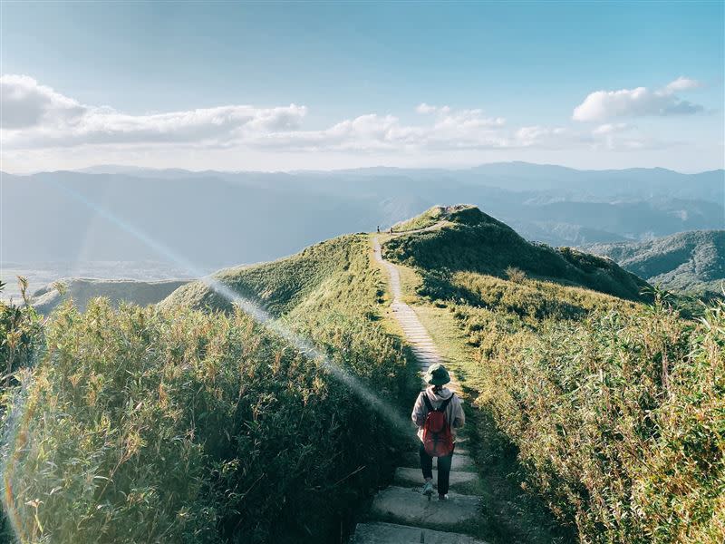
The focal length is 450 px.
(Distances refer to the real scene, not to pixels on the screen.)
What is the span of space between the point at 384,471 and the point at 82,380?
5.36 m

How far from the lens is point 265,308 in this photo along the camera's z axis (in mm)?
43250

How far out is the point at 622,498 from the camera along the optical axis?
484 centimetres

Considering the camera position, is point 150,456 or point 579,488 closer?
point 150,456

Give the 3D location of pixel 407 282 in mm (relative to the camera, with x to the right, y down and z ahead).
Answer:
(3068, 713, 30969)

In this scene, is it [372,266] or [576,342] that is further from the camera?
[372,266]

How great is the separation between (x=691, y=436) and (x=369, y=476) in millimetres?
4949

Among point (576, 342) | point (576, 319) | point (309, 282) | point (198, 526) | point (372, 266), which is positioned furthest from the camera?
point (309, 282)

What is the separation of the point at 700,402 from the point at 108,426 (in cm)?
535

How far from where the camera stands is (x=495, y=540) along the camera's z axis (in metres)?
6.27

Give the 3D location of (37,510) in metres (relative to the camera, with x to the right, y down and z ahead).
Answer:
(-2.36, 1.73, 3.28)

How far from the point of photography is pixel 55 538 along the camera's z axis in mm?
3424

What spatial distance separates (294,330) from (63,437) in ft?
19.8

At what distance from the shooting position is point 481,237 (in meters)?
55.9

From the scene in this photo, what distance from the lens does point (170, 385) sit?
5.08m

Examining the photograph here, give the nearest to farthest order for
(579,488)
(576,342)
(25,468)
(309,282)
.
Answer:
1. (25,468)
2. (579,488)
3. (576,342)
4. (309,282)

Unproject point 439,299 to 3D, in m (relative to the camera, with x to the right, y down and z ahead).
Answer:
(4.57, 1.63, 26.69)

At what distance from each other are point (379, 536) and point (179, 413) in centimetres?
345

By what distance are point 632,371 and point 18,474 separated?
6.17 metres

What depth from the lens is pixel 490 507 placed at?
721 cm

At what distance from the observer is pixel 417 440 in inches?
386

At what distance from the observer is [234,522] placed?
16.8 ft

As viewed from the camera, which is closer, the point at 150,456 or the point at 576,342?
the point at 150,456
